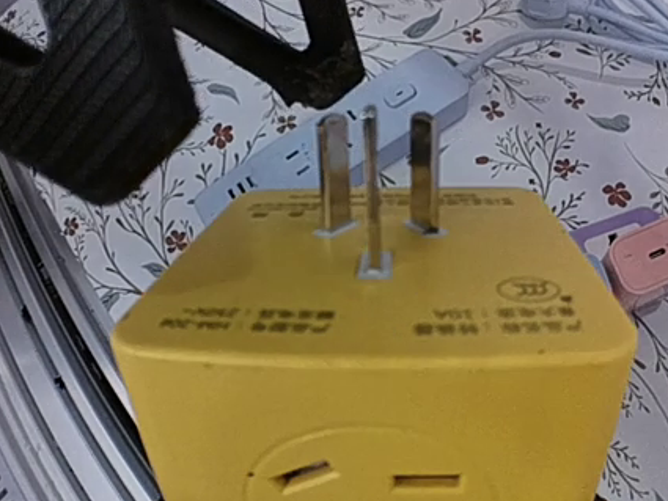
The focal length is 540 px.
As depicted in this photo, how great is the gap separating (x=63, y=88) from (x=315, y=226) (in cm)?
4.6

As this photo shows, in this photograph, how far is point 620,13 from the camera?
1.015 ft

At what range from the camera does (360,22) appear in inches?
14.13

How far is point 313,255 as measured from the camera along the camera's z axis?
0.240 ft

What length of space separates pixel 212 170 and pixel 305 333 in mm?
304

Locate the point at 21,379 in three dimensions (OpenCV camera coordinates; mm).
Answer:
(-219, 93, 327)

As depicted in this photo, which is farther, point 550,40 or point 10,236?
point 10,236

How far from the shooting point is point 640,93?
0.978ft

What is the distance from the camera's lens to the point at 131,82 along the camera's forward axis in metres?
0.043

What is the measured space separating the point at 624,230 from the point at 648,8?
0.513 feet

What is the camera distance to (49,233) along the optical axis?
0.361m

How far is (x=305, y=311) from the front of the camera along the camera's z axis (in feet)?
0.196

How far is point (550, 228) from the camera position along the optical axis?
3.06 inches

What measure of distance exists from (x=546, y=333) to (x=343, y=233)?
36 mm

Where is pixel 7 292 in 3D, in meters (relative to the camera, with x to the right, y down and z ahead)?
(-0.245, 0.035, 0.352)

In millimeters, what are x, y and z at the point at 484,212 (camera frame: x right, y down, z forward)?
(25, -6, 85)

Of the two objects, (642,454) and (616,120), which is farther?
(616,120)

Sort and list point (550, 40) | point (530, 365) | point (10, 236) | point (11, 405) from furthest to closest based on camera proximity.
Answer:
point (10, 236)
point (11, 405)
point (550, 40)
point (530, 365)

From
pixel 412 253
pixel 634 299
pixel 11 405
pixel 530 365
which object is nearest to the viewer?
pixel 530 365

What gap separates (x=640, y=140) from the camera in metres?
0.289

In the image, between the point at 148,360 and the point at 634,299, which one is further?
the point at 634,299

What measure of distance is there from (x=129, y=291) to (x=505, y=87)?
0.900ft

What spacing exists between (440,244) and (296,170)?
0.233 metres
